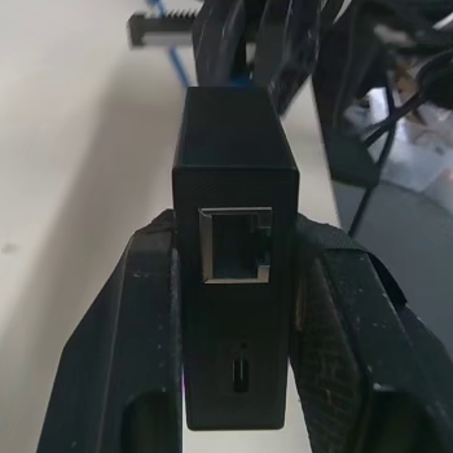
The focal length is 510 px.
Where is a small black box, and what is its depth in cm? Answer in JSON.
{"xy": [234, 168], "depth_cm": 7.9}
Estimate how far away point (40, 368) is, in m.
0.16
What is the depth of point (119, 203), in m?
0.24
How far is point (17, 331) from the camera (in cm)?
17.0
